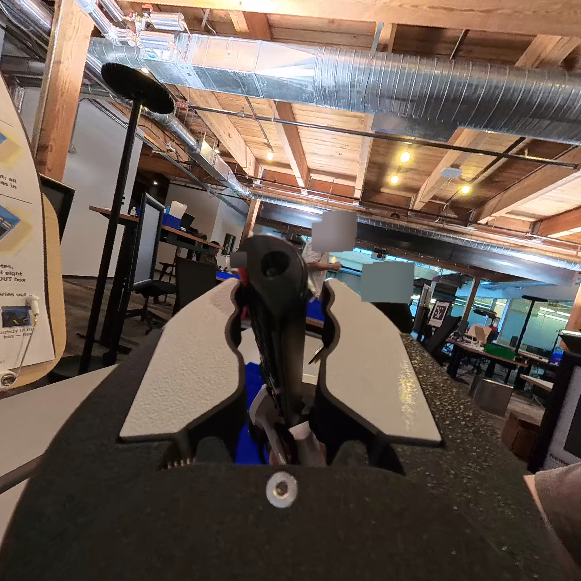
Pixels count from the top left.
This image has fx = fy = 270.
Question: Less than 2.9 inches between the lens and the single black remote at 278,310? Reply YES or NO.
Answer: NO

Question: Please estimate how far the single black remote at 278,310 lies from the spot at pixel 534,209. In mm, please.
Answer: 6675 millimetres

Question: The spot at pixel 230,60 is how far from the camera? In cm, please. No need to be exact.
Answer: 239 centimetres

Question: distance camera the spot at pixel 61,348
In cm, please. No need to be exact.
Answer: 33 centimetres

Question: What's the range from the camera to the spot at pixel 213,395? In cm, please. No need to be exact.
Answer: 7 centimetres

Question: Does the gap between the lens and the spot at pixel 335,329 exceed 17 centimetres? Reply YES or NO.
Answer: NO

